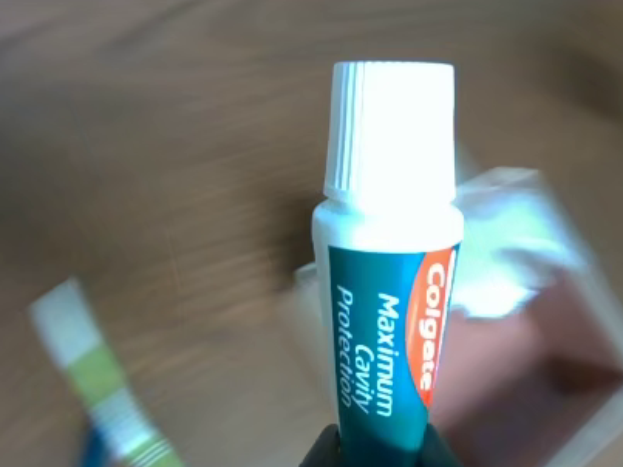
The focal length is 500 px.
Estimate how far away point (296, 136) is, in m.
0.44
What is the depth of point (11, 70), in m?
0.37
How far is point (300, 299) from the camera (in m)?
0.37
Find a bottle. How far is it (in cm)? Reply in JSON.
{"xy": [387, 218], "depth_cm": 5.9}
